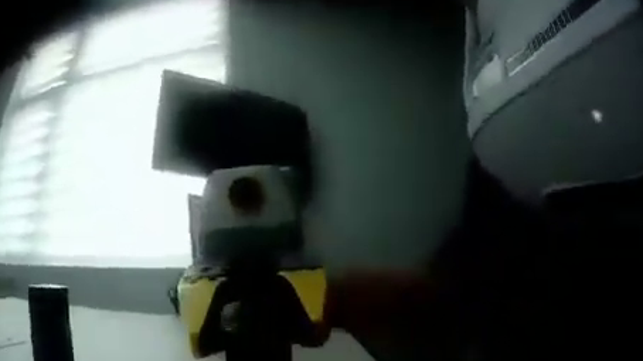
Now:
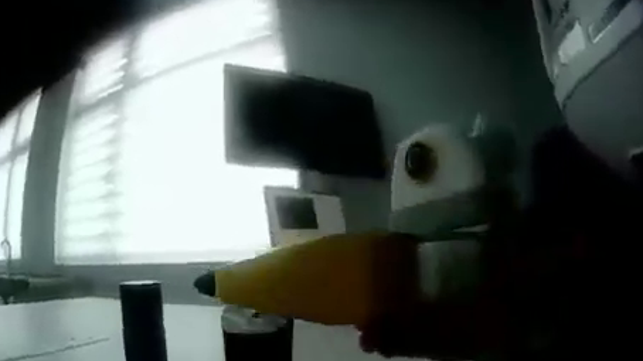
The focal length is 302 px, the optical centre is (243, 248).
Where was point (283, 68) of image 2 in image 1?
[223, 80]
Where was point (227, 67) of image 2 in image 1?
[166, 73]
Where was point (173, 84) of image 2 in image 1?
[113, 85]
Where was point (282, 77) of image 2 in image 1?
[220, 88]
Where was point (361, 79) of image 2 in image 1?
[299, 98]
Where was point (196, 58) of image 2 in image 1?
[139, 61]
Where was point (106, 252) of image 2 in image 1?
[32, 253]
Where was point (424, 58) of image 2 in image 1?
[365, 81]
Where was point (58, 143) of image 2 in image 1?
out of view
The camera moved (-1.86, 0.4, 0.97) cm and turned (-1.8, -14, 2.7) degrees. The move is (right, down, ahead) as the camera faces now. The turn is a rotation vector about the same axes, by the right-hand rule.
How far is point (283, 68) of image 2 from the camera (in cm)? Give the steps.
Same point in image 1: (223, 80)
Lens distortion: too large to triangulate
Estimated depth ≈ 130.7 cm
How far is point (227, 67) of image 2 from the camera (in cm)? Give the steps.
Same point in image 1: (166, 73)
Lens distortion: too large to triangulate
Estimated depth ≈ 87.8 cm
